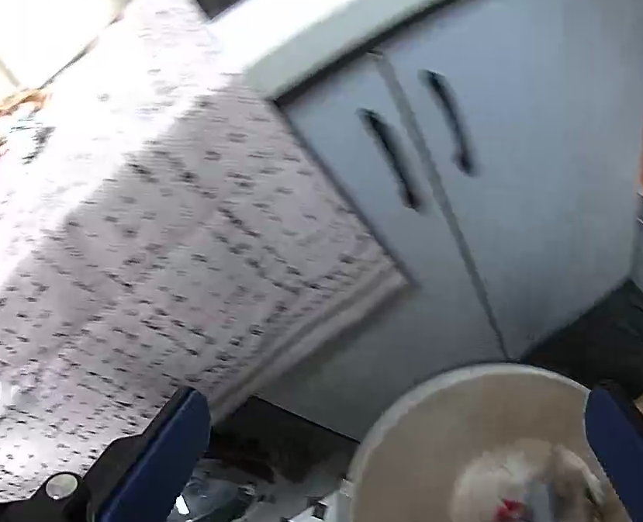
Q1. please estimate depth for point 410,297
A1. That's 22.8 inches.

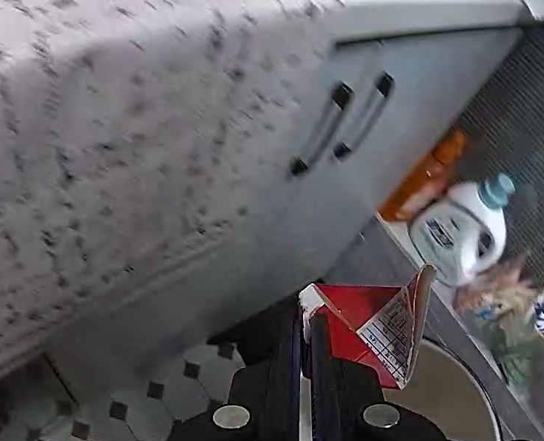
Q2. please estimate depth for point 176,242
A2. That's 15.1 inches.

